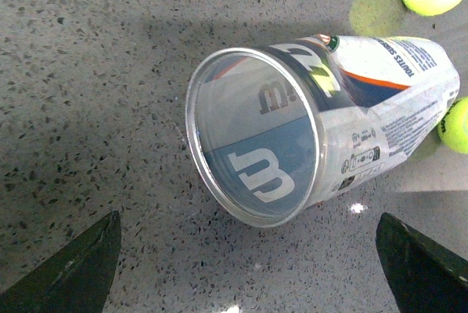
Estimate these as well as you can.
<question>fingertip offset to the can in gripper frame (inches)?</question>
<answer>right by 1.2, then up by 0.8, then forward by 0.9</answer>
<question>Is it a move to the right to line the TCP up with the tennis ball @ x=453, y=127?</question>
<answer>yes</answer>
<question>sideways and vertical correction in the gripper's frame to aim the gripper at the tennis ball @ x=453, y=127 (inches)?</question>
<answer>right by 10.5, then down by 3.0</answer>
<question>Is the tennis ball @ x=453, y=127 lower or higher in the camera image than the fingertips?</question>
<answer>higher</answer>
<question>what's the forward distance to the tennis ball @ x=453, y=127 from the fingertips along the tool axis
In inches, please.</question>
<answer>9.9</answer>
